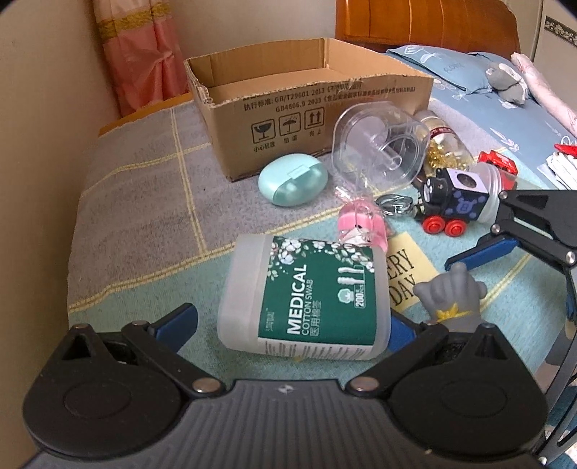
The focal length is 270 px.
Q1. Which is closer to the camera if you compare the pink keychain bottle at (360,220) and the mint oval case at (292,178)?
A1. The pink keychain bottle.

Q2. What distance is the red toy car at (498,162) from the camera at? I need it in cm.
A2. The depth is 21.5 cm.

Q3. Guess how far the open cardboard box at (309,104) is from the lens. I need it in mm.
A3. About 205 mm from the camera.

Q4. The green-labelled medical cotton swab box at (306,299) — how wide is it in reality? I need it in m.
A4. Probably around 0.082 m.

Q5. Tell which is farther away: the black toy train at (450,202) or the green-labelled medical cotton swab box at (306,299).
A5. The black toy train is further away.

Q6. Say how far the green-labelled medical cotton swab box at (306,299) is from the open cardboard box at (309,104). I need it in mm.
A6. About 165 mm.

